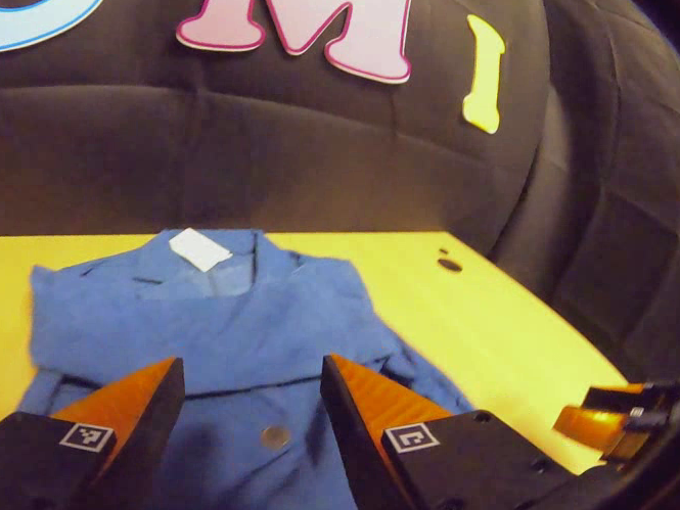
Work out how far pixel (98, 457) is from the camera's viewpoint. Answer in cm. Leave out the unit. 5
camera to pixel (35, 425) distance pls
Answer in cm. Leave out the unit. 5
Pixel (164, 370) closer than 5cm to the lens? No.
Pixel (133, 387) vs pixel (13, 449): how much deeper into the scene is the first? Answer in cm. Leave out the unit. 7
What's the depth to pixel (146, 404)? Answer in cm. Leave out the unit. 9
distance camera pixel (123, 395)
Answer in cm. Leave out the unit. 9
